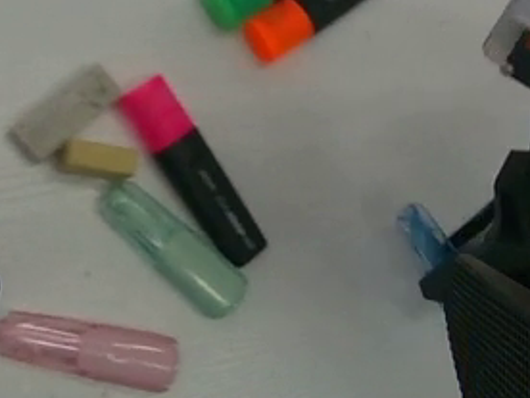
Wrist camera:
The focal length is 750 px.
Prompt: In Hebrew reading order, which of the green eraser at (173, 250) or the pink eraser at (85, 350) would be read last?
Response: The pink eraser

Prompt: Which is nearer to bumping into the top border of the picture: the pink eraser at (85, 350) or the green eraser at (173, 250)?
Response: The green eraser

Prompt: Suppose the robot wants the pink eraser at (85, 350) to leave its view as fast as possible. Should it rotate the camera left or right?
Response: Right

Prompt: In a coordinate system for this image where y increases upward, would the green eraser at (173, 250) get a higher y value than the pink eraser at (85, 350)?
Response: Yes

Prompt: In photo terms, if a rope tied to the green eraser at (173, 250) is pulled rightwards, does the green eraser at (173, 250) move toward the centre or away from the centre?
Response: Toward the centre

